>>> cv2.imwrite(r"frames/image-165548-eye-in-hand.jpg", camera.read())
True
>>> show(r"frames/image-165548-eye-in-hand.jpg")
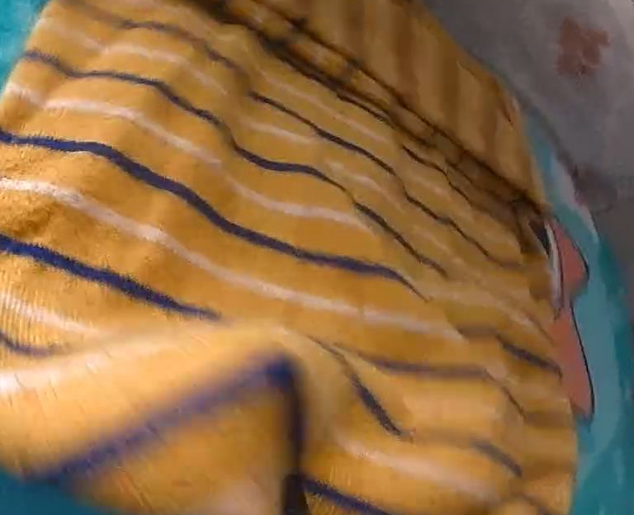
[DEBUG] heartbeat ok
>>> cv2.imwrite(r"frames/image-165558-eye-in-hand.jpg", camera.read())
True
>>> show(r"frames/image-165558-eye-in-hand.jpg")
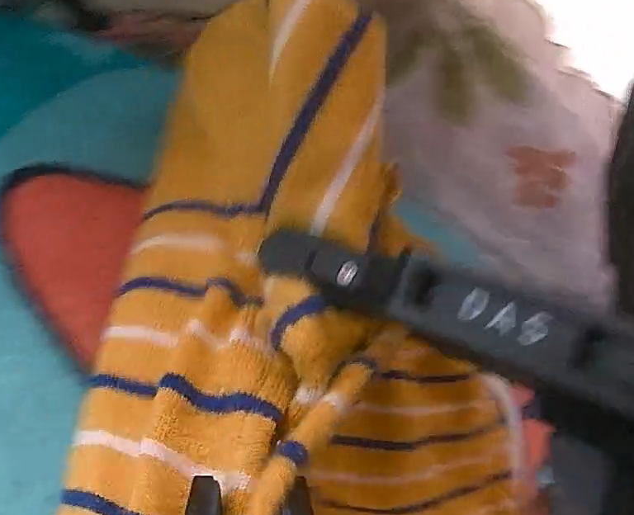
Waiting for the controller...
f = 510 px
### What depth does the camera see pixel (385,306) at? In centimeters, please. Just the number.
9.8

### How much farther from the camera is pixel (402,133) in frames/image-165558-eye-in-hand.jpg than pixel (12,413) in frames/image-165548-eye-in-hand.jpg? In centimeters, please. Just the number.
34.3

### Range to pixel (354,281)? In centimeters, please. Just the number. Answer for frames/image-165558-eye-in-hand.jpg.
9.9

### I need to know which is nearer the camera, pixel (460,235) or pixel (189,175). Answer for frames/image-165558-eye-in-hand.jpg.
pixel (189,175)

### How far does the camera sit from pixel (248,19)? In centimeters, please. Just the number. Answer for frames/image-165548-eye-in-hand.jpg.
22.3

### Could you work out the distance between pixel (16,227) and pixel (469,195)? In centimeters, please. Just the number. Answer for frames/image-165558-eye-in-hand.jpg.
37.4

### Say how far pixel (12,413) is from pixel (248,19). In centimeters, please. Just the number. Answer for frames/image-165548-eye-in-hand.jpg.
20.4

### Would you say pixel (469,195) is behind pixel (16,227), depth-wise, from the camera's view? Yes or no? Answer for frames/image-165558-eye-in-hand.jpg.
yes

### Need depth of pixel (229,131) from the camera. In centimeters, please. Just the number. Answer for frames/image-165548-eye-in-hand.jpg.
18.9

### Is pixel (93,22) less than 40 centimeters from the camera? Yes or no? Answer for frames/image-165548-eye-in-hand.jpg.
yes

